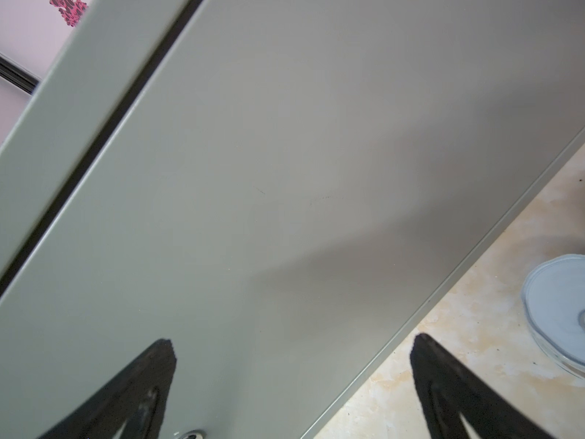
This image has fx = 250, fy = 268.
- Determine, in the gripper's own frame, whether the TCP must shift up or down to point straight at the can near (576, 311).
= down
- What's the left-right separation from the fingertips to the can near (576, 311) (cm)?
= right: 20.1
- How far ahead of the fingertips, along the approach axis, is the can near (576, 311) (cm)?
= 6.0
